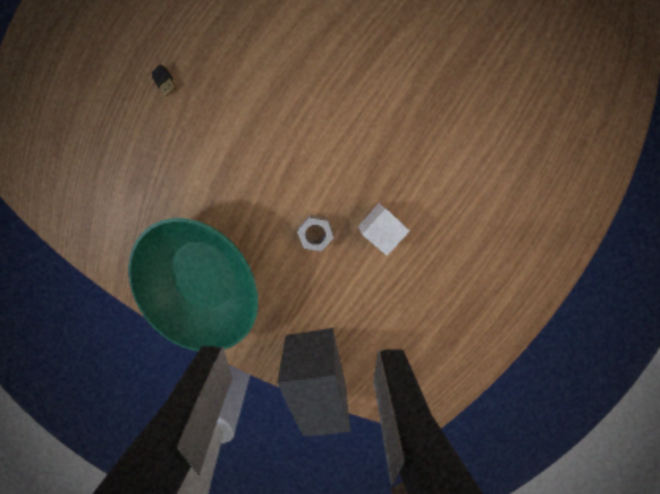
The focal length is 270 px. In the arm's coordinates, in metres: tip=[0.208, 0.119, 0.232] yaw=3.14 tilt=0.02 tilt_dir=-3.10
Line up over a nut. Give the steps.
Nut: pixel (315, 243)
Spot straight below the gripper: (312, 245)
Offset right in the picture ~ 0.002 m
Offset up in the picture ~ 0.000 m
Picture right, in the arm's axes = (cos(yaw), sin(yaw)) = (cos(3.14), sin(3.14)) = (-1.000, 0.002)
Picture up, in the arm's axes = (-sin(yaw), cos(yaw)) = (-0.002, -1.000)
Move = offset right * picture right + offset up * picture up = 0.002 * (-1.000, 0.002) + 0.000 * (-0.002, -1.000) = (-0.002, 0.000) m
New position = tip + move = (0.208, 0.119) + (-0.002, 0.000) = (0.206, 0.119) m
Length of the move = sqrt((-0.002)**2 + 0.000**2) = 0.002 m
Lined up before the move (within 0.02 m)? 0.002 < 0.02, so yes
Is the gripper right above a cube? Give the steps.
Cube: pixel (382, 228)
Spot straight below the gripper: (312, 245)
Offset right in the picture ~ 0.053 m
Offset up in the picture ~ 0.017 m
Picture right, in the arm's axes = (cos(yaw), sin(yaw)) = (cos(3.14), sin(3.14)) = (-1.000, 0.002)
Picture up, in the arm's axes = (-sin(yaw), cos(yaw)) = (-0.002, -1.000)
Move = offset right * picture right + offset up * picture up = 0.053 * (-1.000, 0.002) + 0.017 * (-0.002, -1.000) = (-0.053, -0.017) m
New position = tip + move = (0.208, 0.119) + (-0.053, -0.017) = (0.155, 0.102) m
Length of the move = sqrt((-0.053)**2 + (-0.017)**2) = 0.056 m
Lined up (within 0.02 m)? 0.056 >= 0.02, so no
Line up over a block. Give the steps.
Block: pixel (314, 382)
Spot straight below the gripper: (312, 245)
Offset right in the picture ~ 0.000 m
Offset up in the picture ~ -0.097 m
Picture right, in the arm's axes = (cos(yaw), sin(yaw)) = (cos(3.14), sin(3.14)) = (-1.000, 0.002)
Picture up, in the arm's axes = (-sin(yaw), cos(yaw)) = (-0.002, -1.000)
Move = offset right * picture right + offset up * picture up = 0.000 * (-1.000, 0.002) + (-0.097) * (-0.002, -1.000) = (0.000, 0.097) m
New position = tip + move = (0.208, 0.119) + (0.000, 0.097) = (0.208, 0.216) m
Length of the move = sqrt(0.000**2 + 0.097**2) = 0.097 m
Lined up before the move (within 0.02 m)? 0.097 >= 0.02, so no
